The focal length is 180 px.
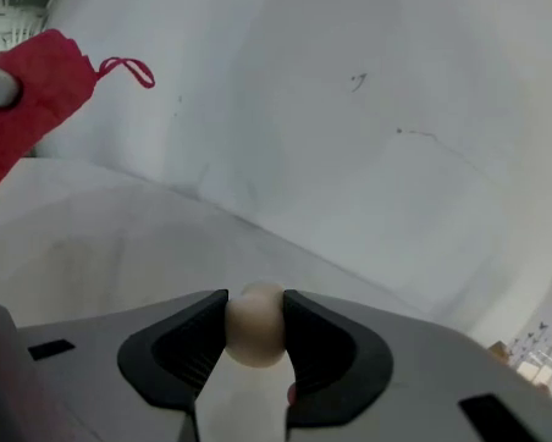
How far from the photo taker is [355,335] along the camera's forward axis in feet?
0.197

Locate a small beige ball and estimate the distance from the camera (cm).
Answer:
(257, 326), 9.2 cm

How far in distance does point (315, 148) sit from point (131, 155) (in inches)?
14.80

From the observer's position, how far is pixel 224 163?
0.239 meters

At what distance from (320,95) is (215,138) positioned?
147mm

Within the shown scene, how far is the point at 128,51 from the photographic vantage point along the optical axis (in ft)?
0.720

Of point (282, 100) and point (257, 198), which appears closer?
point (282, 100)

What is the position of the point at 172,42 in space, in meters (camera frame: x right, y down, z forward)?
(-0.164, -0.286, 0.189)

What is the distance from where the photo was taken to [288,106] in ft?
0.600

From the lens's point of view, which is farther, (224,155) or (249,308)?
(224,155)

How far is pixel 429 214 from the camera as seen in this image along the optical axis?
0.173 meters

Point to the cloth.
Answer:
(10, 123)

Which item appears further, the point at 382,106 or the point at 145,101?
the point at 145,101

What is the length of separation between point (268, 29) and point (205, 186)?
229mm

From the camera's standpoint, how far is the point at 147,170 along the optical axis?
0.303 m

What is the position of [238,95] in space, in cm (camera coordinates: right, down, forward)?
(-4.5, -15.6, 19.6)

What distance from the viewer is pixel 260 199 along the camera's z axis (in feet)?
0.785

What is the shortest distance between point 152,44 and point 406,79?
1.321 feet

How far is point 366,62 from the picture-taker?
13.8cm
